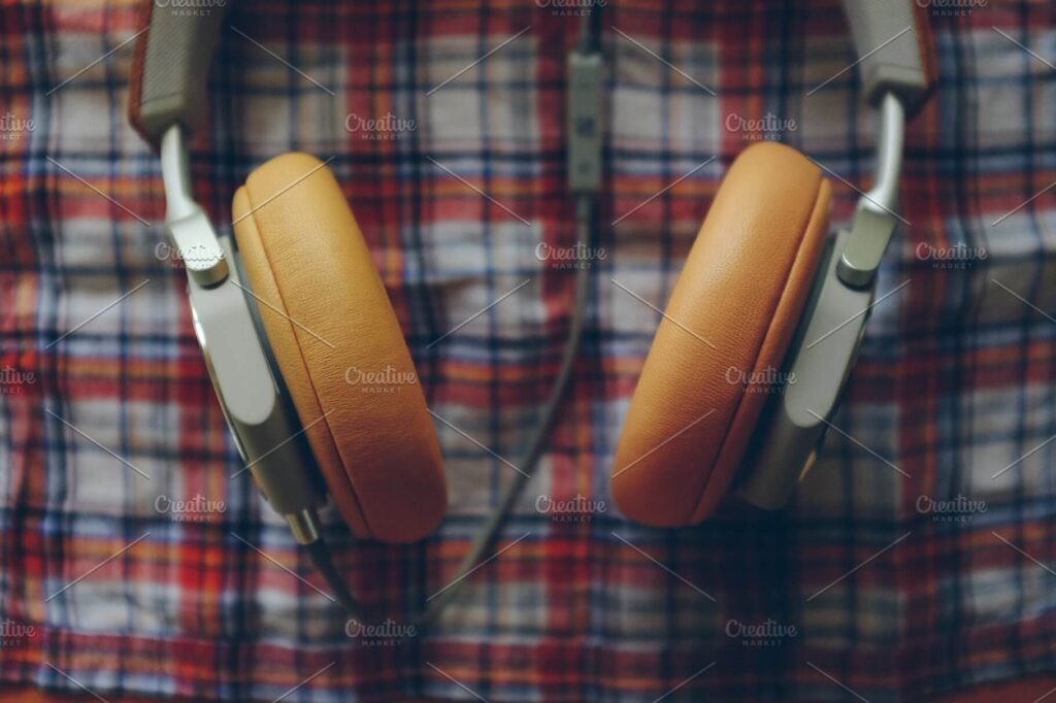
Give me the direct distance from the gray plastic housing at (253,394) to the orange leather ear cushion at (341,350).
approximately 0.8 in
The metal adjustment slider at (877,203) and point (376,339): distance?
approximately 4.1 in
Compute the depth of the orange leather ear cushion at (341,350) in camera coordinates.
approximately 9.0 in
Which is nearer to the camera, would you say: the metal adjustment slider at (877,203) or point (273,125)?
the metal adjustment slider at (877,203)
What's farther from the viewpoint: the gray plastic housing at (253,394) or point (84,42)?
point (84,42)
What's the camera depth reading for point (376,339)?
approximately 9.1 in
